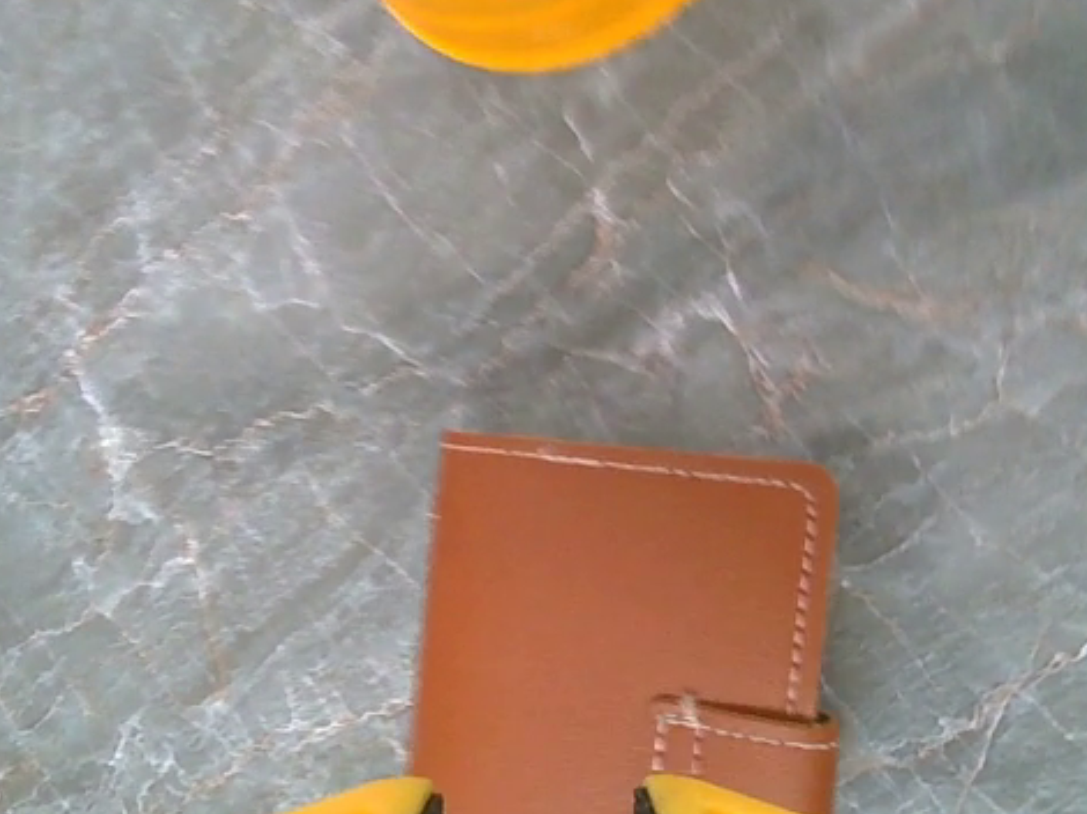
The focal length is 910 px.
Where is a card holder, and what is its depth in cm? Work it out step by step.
Pixel: (630, 597)
Edges: (417, 722), (836, 762)
Size in pixels = √((836 - 417)² + (762 - 722)²) = 421 px
Physical size ≈ 7.7 cm
Distance from the camera = focal length × physical size / size in pixels = 910 × 7.7 / 421 = 16.6 cm
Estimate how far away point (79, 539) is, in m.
0.227
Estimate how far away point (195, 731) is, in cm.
21.4
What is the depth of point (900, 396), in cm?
16.4
